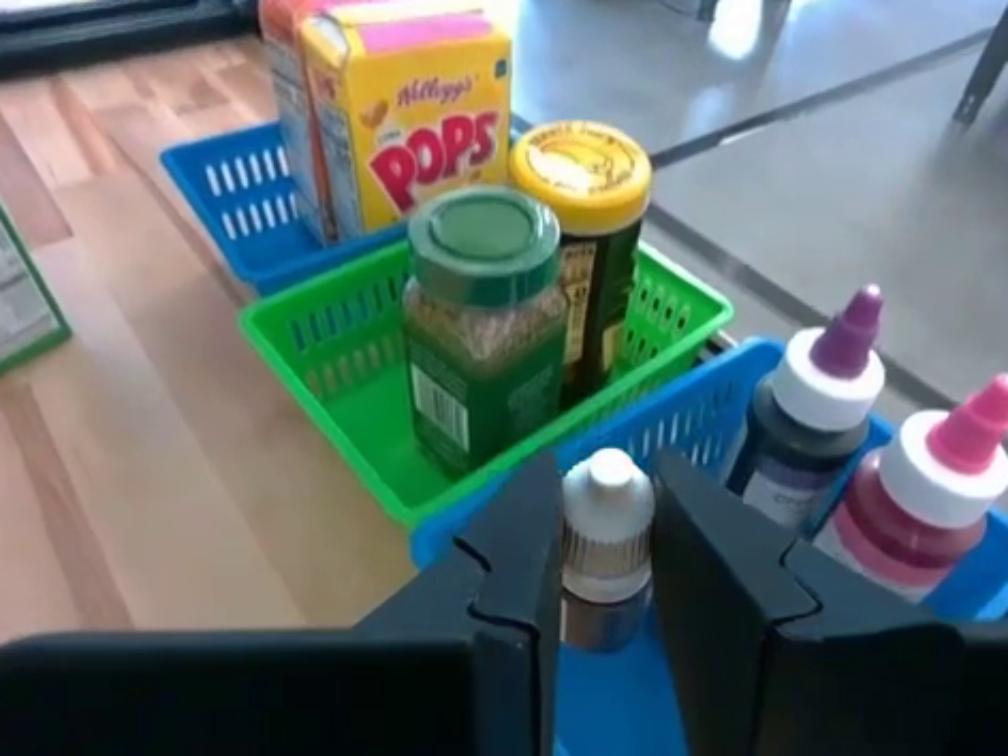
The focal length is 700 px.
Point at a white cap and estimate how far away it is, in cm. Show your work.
Position in the image: (827, 404)
Opposite edges: (784, 361), (872, 405)
Apparent size = sqrt((872 - 784)^2 + (405 - 361)^2) = 98 px
Real size ≈ 2.5 cm
Depth = focal length * real size / apparent size = 700 * 2.5 / 98 = 17.9 cm
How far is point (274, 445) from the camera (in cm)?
27.9
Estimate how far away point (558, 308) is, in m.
0.222
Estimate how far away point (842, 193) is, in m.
2.095
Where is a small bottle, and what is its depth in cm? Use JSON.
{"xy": [904, 528], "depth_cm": 17.7}
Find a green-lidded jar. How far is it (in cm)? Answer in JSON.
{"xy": [485, 304], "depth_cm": 19.8}
